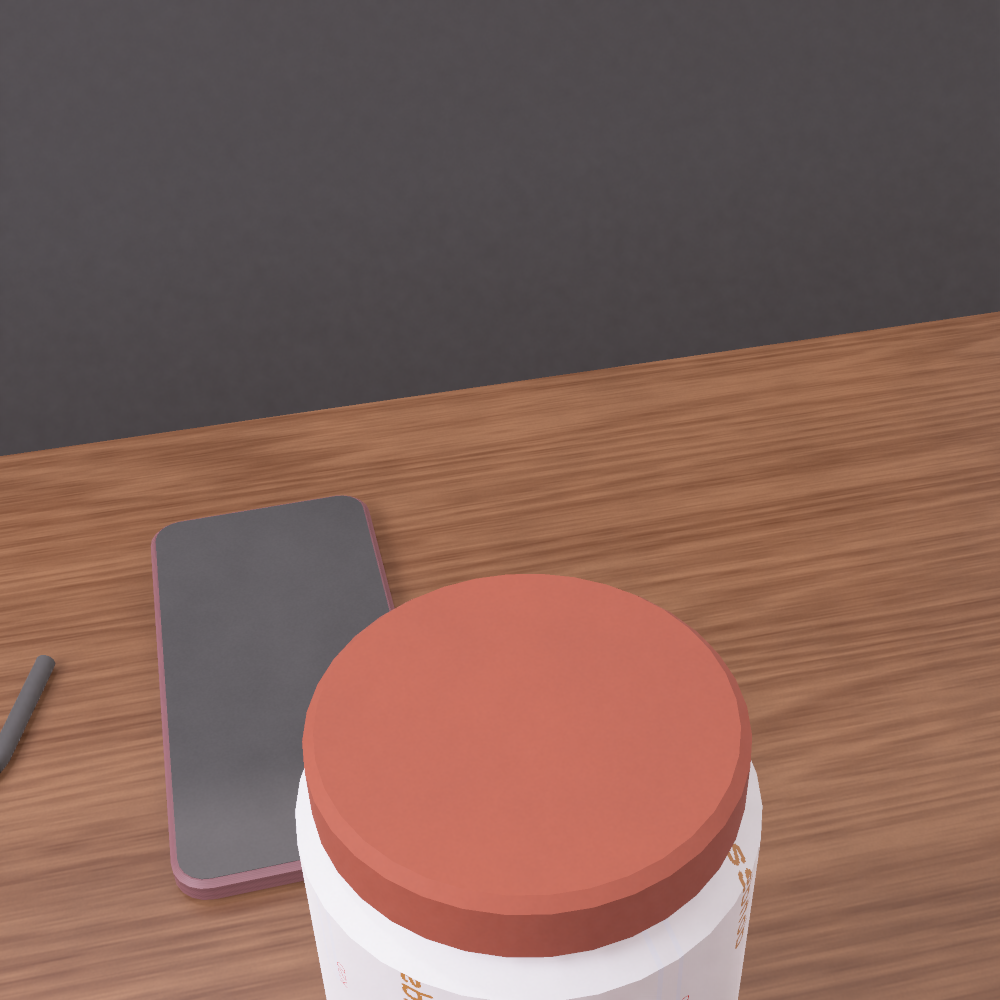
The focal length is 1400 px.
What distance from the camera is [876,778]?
1.340 ft

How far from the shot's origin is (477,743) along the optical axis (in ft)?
0.76

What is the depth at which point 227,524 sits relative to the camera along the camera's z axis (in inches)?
19.46

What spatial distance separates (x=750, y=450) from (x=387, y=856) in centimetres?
34.7

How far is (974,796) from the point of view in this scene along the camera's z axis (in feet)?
1.32

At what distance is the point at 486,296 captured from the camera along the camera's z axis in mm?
817

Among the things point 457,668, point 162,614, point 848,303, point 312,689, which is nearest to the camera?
point 457,668

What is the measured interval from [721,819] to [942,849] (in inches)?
7.74

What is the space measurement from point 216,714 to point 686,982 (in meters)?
0.23

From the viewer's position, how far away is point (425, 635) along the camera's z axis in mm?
251

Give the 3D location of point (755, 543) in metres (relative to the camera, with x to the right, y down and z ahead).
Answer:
(0.090, 0.015, 0.491)

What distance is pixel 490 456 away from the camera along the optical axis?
53.5 cm

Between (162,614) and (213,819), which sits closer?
(213,819)

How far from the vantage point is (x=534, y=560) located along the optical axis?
487mm

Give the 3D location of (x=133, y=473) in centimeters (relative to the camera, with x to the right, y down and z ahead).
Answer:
(-13.9, -1.0, 53.3)

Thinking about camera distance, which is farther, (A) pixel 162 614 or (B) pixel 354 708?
(A) pixel 162 614

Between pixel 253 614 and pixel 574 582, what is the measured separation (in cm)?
22.0

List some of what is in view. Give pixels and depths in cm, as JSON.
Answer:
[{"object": "phone", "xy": [251, 675], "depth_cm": 43.6}]
